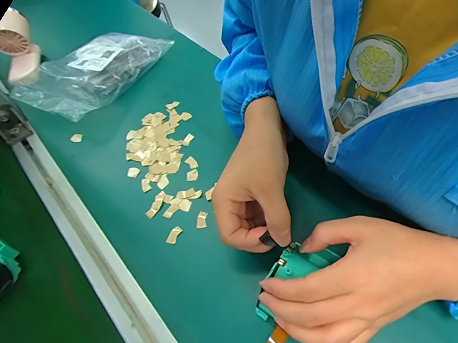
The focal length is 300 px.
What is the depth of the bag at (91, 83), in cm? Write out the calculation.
Edges: (11, 96), (173, 41)
Real size ≈ 26.2 cm
Apparent size = √((173 - 11)² + (96 - 41)²) = 171 px
Depth = focal length × real size / apparent size = 300 × 26.2 / 171 = 46.0 cm
